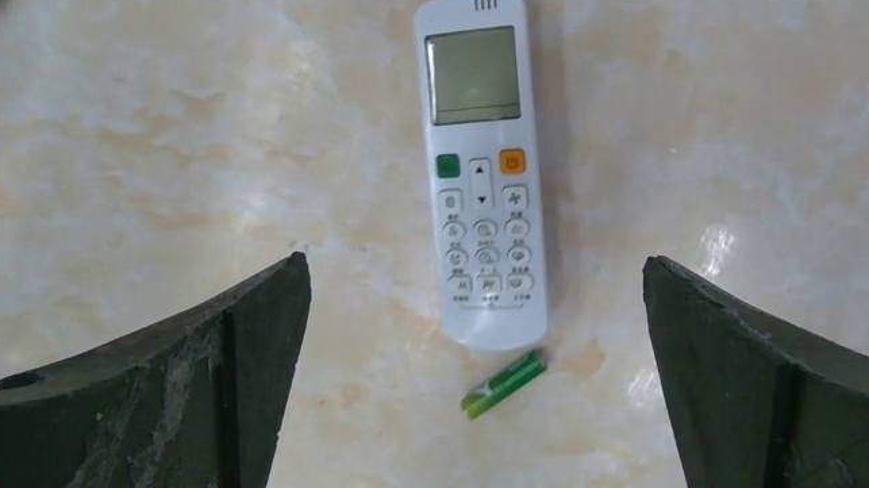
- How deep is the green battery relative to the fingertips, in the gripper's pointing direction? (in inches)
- I'd say 0.7 inches.
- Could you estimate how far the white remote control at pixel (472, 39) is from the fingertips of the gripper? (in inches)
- I estimate 4.5 inches.
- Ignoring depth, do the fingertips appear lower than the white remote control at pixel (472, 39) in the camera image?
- Yes.
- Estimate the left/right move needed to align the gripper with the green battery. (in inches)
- Roughly 0.2 inches right.
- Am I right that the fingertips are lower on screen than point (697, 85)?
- Yes.
